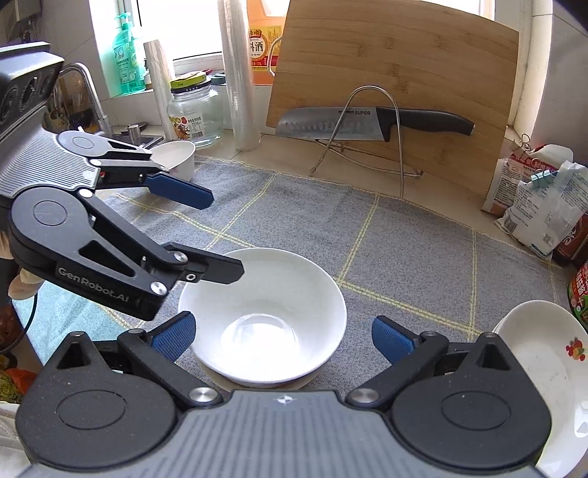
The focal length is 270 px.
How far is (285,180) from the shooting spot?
1.282 feet

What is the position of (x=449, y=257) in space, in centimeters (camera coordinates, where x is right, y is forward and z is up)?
(19.9, 28.8, -0.6)

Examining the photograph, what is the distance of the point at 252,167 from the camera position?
433 millimetres

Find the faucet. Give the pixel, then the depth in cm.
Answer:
(96, 99), 52.3 cm

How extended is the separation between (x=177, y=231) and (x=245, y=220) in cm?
9.2

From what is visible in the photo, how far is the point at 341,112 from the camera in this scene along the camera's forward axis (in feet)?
1.113

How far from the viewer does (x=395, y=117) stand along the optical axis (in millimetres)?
301

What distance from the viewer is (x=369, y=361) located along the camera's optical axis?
217 millimetres

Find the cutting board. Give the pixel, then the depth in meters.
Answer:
(397, 85), 0.294 meters

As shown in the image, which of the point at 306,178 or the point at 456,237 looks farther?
the point at 306,178

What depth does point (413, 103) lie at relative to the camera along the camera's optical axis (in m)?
0.293

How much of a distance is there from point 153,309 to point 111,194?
0.431 meters

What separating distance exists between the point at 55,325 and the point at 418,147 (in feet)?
1.714

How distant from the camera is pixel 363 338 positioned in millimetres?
233

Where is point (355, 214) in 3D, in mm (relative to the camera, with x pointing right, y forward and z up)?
(93, 346, 49)

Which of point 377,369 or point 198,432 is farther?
point 377,369

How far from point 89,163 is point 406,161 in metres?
0.356

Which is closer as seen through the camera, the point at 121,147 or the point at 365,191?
the point at 121,147

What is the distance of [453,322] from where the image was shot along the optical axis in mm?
231

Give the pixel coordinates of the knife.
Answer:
[371, 122]
